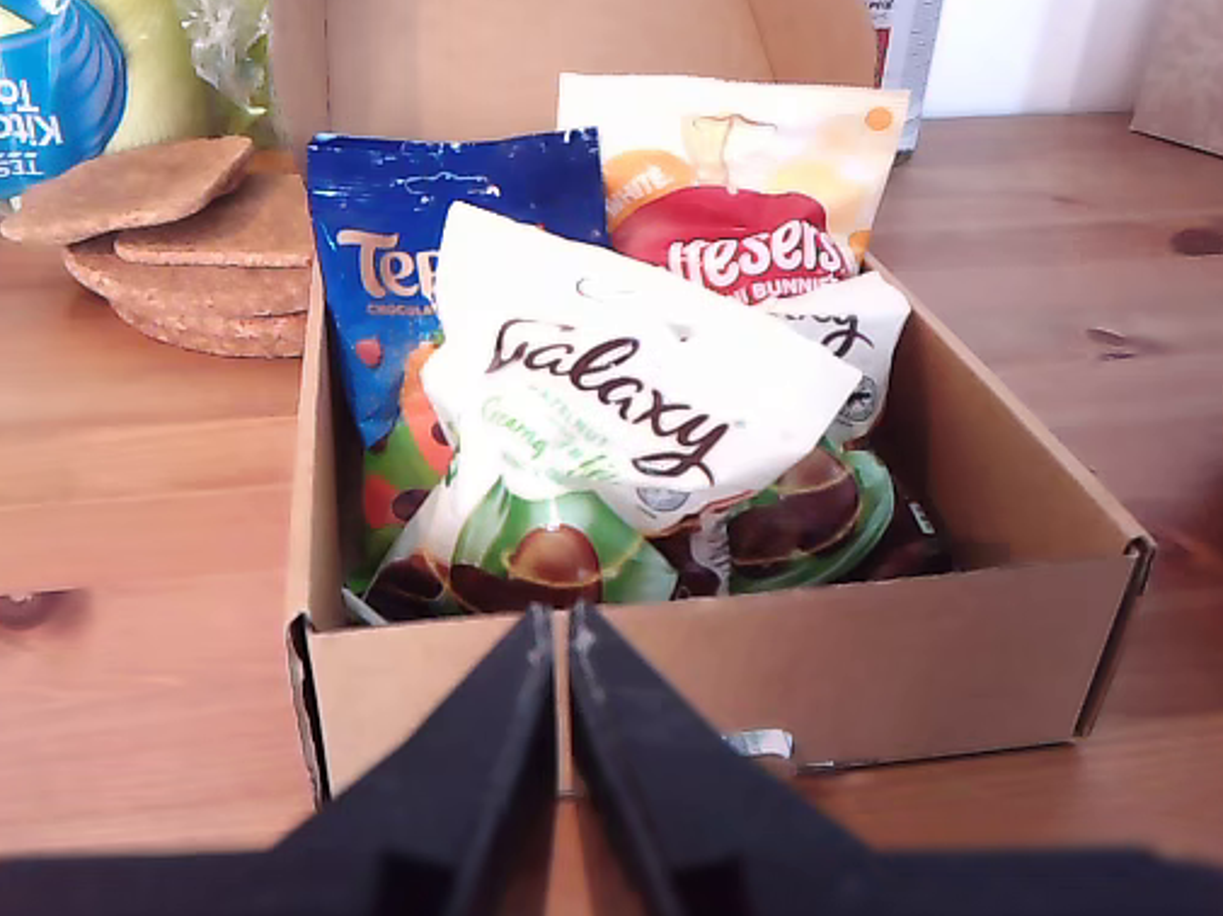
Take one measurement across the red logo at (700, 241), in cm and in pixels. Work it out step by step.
Real span ≈ 8.5 cm
Endpoints: (610, 232), (851, 256)
Apparent span = √((851 − 610)² + (256 − 232)²) = 242 px
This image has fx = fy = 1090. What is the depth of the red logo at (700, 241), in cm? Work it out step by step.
Distance from the camera = focal length × real span ÷ apparent span = 1090 × 8.5 ÷ 242 = 38.3 cm
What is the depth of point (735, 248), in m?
0.381
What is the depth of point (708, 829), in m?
0.081
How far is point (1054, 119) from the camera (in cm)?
73.5
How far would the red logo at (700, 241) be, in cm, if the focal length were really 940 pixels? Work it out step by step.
Distance from the camera = focal length × real span ÷ apparent span = 940 × 8.5 ÷ 242 = 33.0 cm
